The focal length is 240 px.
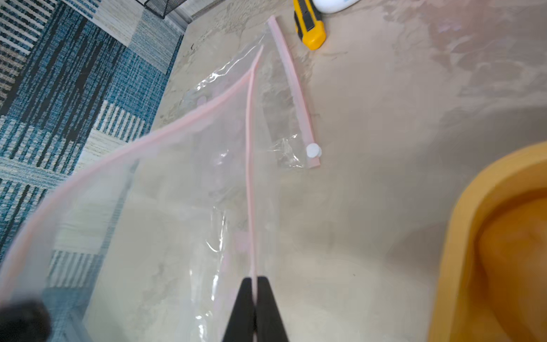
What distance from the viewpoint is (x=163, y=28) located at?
625 mm

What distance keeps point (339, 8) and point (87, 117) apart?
0.550 metres

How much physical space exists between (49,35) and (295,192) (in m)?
0.584

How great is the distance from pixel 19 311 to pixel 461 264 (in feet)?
0.597

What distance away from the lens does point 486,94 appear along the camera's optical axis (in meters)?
0.206

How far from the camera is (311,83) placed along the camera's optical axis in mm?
314

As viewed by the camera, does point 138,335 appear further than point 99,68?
No

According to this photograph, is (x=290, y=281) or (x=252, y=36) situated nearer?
(x=290, y=281)

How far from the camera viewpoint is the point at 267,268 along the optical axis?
0.268 metres

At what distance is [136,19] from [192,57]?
192 millimetres

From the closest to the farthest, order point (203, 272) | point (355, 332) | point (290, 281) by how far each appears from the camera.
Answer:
point (355, 332), point (290, 281), point (203, 272)

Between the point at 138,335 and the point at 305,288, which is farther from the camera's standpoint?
the point at 138,335

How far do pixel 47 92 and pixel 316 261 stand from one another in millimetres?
592

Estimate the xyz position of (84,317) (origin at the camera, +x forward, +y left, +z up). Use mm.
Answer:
(462, 383, -275)

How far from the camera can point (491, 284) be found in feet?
0.478

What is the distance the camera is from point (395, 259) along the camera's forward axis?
0.676 feet

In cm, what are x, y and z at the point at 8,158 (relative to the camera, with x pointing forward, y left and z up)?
(40.7, 50.1, 2.2)

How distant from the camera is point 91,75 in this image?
50.0 centimetres

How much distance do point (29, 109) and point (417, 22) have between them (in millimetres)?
655

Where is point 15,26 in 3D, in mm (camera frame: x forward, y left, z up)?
(399, 491, 256)

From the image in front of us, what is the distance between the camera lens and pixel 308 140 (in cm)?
28.5

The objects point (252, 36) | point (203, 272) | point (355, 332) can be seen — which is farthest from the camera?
point (252, 36)

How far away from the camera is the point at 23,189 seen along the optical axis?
42.6 centimetres
